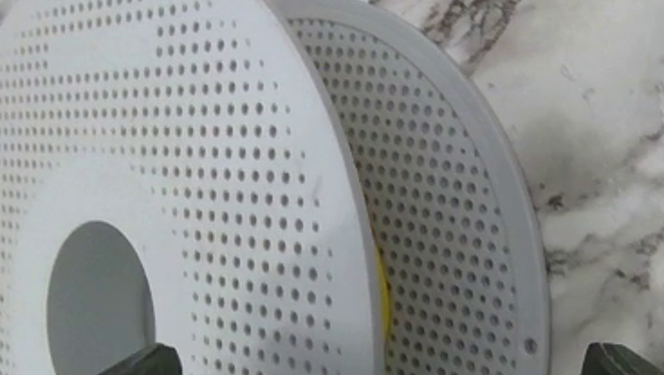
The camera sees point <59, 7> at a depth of 22.5cm.
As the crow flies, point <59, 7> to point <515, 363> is 15.4cm.
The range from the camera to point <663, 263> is 16.9cm.
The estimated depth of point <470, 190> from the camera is 20.7cm.
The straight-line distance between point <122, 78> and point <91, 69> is 1.5cm.
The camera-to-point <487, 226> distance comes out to 20.2cm.
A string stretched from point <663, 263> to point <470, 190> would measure 5.6cm.
